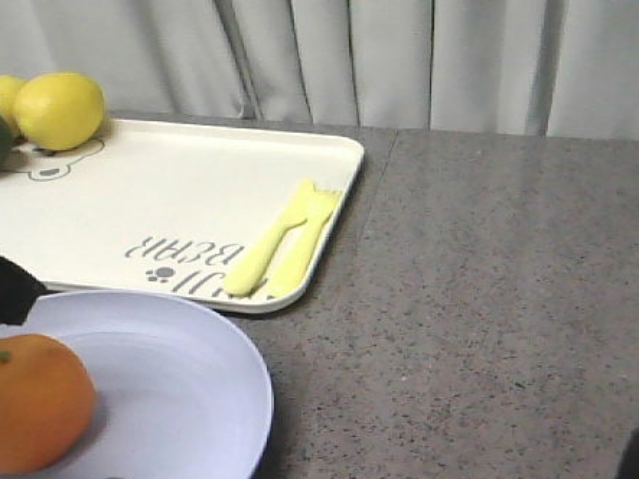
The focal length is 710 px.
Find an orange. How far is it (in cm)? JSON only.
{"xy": [13, 397], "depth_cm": 33.3}
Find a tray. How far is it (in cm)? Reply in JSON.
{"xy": [155, 205], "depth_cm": 58.4}
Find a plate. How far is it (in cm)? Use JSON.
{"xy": [183, 411], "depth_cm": 39.7}
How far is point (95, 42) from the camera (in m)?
0.719
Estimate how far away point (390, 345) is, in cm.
44.6
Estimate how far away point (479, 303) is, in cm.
47.8
